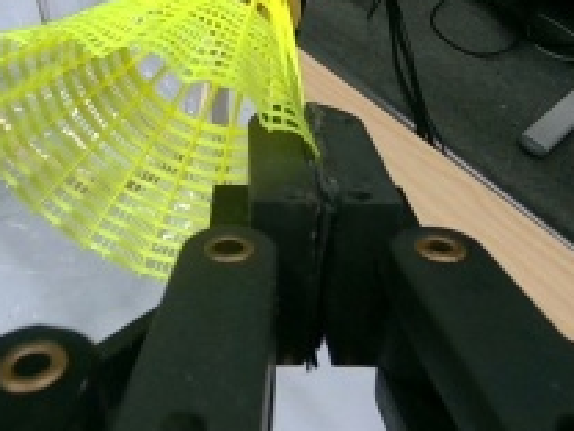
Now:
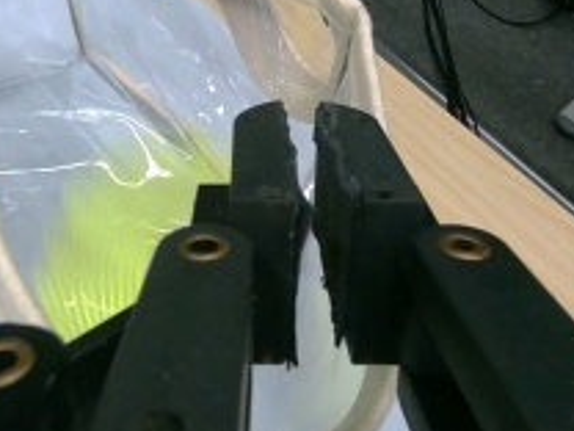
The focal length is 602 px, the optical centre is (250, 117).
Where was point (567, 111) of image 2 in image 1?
[529, 133]
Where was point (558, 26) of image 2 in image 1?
[520, 55]
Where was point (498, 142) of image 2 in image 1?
[465, 162]
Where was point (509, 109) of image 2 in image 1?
[475, 132]
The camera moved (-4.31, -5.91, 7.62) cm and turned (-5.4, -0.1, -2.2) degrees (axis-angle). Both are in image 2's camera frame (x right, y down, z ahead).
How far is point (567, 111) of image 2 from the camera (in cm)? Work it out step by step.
Match in image 1: (529, 133)
Lens distortion: small
Corrected for the turn = (529, 133) rotated by (5.4, 0.1, 2.2) degrees = (531, 87)
Shift in x = 531 − 567 = -36 px
Pixels from centre = 531 − 250 = 281 px
Depth = (focal length × move right − pixels from centre × move ahead) ÷ shift = (602 × (-4.31) − 281 × 7.62) ÷ (-36) = (-2594.62 − 2141.22) ÷ (-36) = -4735.84 ÷ (-36) = 131.6 cm
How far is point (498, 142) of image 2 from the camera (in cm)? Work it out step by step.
Match in image 1: (465, 162)
Lens distortion: small
Corrected for the turn = (465, 162) rotated by (5.4, 0.1, 2.2) degrees = (465, 113)
Shift in x = 465 − 498 = -33 px
Pixels from centre = 465 − 250 = 215 px
Depth = (focal length × move right − pixels from centre × move ahead) ÷ shift = (602 × (-4.31) − 215 × 7.62) ÷ (-33) = (-2594.62 − 1638.3) ÷ (-33) = -4232.92 ÷ (-33) = 128.3 cm
